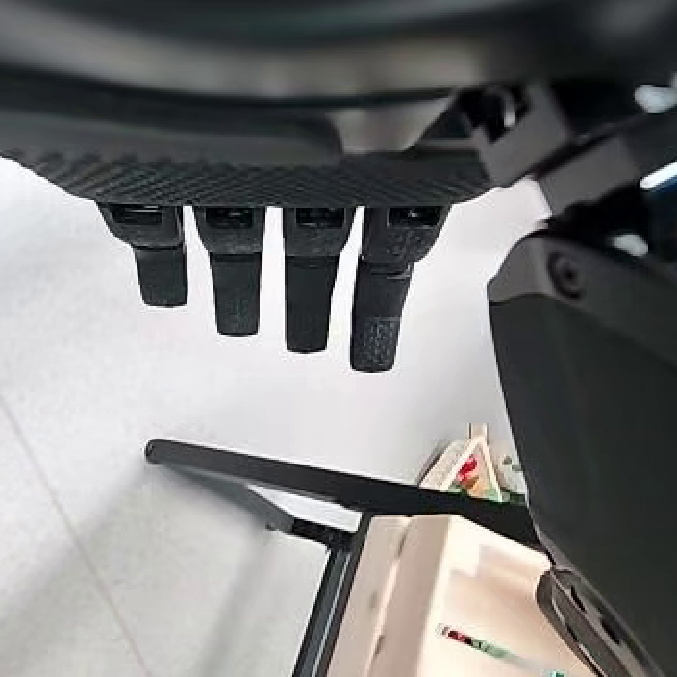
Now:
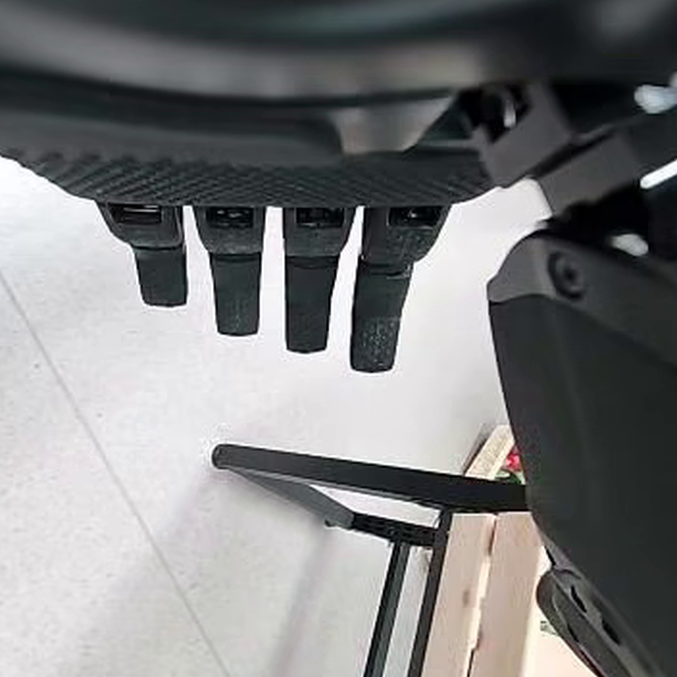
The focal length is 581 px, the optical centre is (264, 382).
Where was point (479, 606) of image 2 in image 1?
[385, 609]
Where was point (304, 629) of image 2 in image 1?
[237, 633]
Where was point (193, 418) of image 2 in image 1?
[127, 410]
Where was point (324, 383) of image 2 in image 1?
[274, 383]
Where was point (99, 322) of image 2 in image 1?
[27, 301]
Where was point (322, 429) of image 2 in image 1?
[268, 430]
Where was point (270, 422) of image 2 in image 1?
[211, 418]
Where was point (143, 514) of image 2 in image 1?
[65, 503]
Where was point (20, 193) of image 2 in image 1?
out of view
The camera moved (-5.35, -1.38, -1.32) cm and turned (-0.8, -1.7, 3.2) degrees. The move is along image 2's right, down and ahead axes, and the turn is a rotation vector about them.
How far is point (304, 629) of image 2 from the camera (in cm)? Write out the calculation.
In image 1: (237, 633)
Lens distortion: small
Corrected for the turn = (237, 633) rotated by (0.8, 1.7, -3.2) degrees = (268, 624)
Parallax in x = 268 - 304 = -36 px
Pixels from centre = 268 - 264 = 4 px
Depth = (focal length · move right - pixels from centre · move ahead) / parallax = (581 · (-5.35) - 4 · (-1.32)) / (-36) = (-3108.35 - (-5.28)) / (-36) = -3103.07 / (-36) = 86.2 cm
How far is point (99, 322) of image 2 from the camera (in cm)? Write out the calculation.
In image 1: (27, 301)
Lens distortion: small
Corrected for the turn = (27, 301) rotated by (0.8, 1.7, -3.2) degrees = (42, 306)
Parallax in x = 42 - 99 = -57 px
Pixels from centre = 42 - 264 = -222 px
Depth = (focal length · move right - pixels from centre · move ahead) / parallax = (581 · (-5.35) - (-222) · (-1.32)) / (-57) = (-3108.35 - 293.04) / (-57) = -3401.39 / (-57) = 59.7 cm
